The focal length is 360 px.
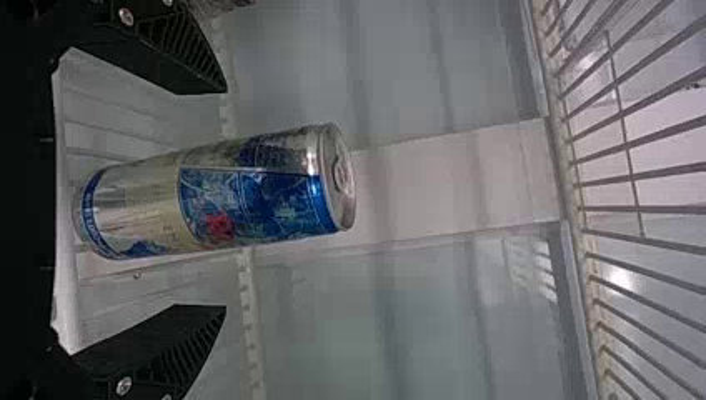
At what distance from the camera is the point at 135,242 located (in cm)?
17.4

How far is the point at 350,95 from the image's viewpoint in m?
0.34

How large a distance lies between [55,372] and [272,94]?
309mm

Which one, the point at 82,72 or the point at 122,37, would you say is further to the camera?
the point at 82,72

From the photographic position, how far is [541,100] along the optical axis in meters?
0.29

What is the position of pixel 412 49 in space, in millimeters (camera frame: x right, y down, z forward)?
(49, -135, 327)

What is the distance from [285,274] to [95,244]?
183 mm

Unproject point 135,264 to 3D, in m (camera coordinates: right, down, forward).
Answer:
(-0.136, 0.040, 0.220)

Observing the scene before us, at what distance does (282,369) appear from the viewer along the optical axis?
1.132 feet

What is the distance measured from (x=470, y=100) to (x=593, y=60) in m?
0.10

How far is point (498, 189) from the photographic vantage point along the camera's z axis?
0.29 m

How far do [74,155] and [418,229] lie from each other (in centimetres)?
23.7

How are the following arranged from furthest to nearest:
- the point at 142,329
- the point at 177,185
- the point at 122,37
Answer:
the point at 177,185 → the point at 142,329 → the point at 122,37

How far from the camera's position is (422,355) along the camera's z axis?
0.32m

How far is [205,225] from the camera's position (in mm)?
163

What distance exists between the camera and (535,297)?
11.73 inches

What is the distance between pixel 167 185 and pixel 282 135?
0.189 ft

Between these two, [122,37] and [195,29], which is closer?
[122,37]

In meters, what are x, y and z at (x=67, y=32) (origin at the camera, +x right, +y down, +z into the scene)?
(-0.071, -0.041, 0.088)

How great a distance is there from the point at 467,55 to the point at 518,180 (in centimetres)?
11.9

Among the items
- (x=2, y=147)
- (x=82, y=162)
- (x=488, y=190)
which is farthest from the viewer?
(x=488, y=190)

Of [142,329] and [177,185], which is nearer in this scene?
[142,329]

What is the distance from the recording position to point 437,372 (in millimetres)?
317
